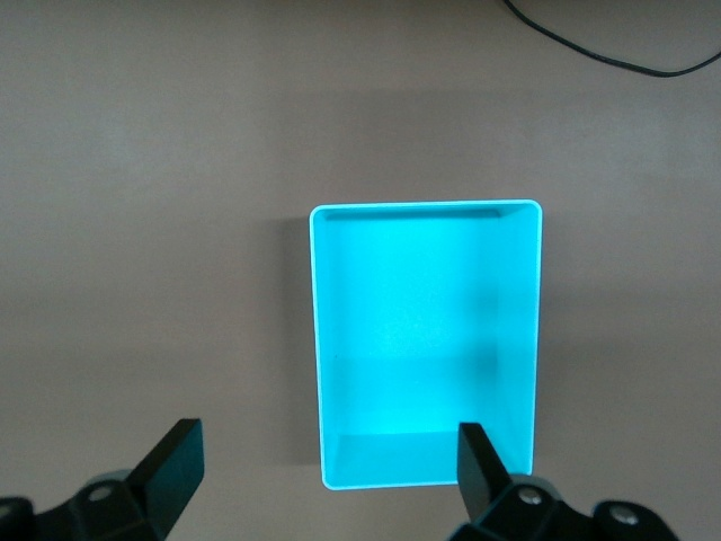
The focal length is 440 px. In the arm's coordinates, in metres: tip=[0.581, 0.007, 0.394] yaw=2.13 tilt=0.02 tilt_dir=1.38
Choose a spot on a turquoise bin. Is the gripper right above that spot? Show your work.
Turquoise bin: pixel (426, 345)
Going straight down, the gripper lands at: (347, 280)
Offset right in the image ≈ 0.100 m
Offset up in the image ≈ -0.086 m
Image right, in the arm's axes = (cos(yaw), sin(yaw)) = (cos(2.13), sin(2.13)) = (-0.531, 0.848)
Image up, in the arm's axes = (-sin(yaw), cos(yaw)) = (-0.848, -0.531)
Move = offset right × image right + offset up × image up = 0.100 × (-0.531, 0.848) + (-0.086) × (-0.848, -0.531) = (0.020, 0.130) m
New position = tip + move = (0.581, 0.007) + (0.020, 0.130) = (0.601, 0.137) m
Length of the move = √(0.020² + 0.130²) = 0.132 m
Lined up (within 0.02 m)? 0.132 ≥ 0.02, so no
